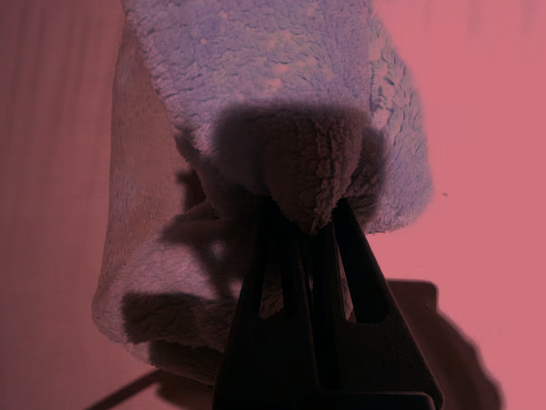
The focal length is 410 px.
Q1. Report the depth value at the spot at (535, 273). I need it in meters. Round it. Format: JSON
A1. {"answer_m": 0.16}

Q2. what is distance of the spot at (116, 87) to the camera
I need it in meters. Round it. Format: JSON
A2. {"answer_m": 0.16}

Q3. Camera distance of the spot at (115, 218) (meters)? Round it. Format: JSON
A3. {"answer_m": 0.16}

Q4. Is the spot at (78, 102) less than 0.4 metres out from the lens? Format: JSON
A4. {"answer": true}

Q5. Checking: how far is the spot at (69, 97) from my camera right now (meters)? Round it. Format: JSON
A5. {"answer_m": 0.18}

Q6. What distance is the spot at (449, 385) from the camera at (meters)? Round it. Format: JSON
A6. {"answer_m": 0.17}

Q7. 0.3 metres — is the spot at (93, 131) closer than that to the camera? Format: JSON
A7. {"answer": true}

